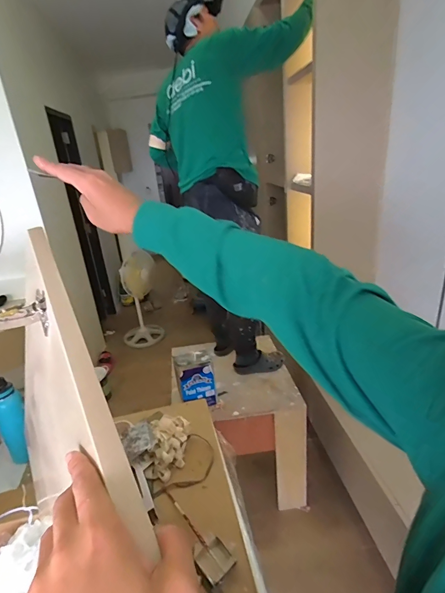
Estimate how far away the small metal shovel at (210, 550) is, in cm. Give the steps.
Opposite edges: (166, 491), (229, 571)
Actual size ≈ 24.6 cm
Size in the image = √((229 - 166)² + (571 - 491)²) = 102 px
Focal length ≈ 340 px
Depth = focal length × actual size / size in the image = 340 × 24.6 / 102 = 82.0 cm
